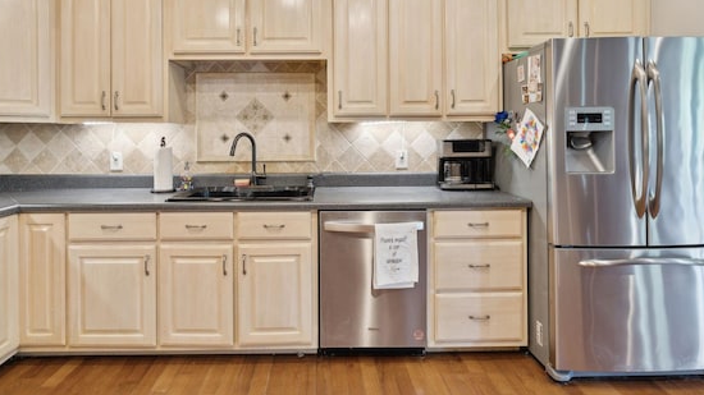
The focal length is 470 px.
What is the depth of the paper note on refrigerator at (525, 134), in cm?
257.6
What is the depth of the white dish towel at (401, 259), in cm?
254.9
